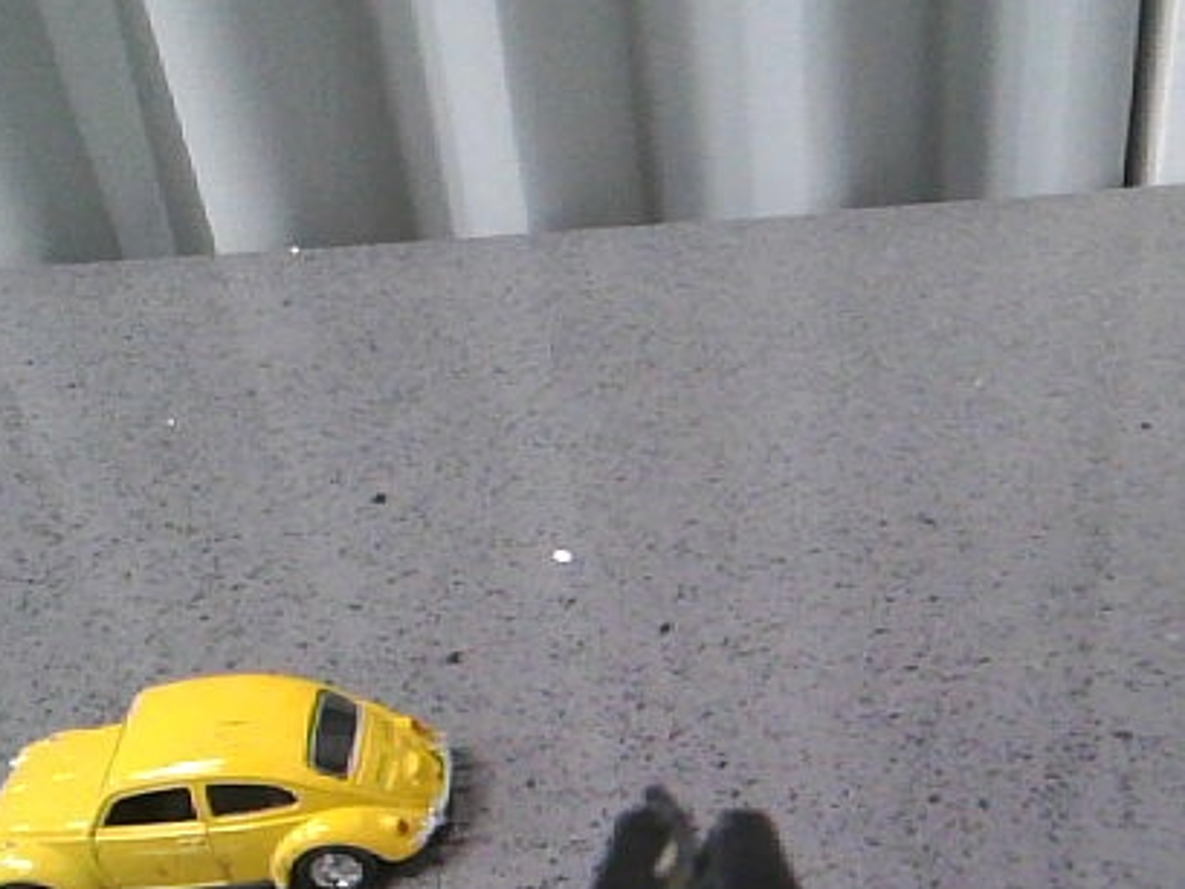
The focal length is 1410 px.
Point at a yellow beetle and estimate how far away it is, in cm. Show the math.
Pixel: (288, 783)
Edge pixels: (194, 681), (217, 888)
Size in the image = √((217 - 194)² + (888 - 681)²) = 208 px
Real size ≈ 4.8 cm
Distance = focal length × real size / size in the image = 1410 × 4.8 / 208 = 32.5 cm
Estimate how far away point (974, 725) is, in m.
0.359
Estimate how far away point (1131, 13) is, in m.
0.599
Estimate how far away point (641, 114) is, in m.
0.649
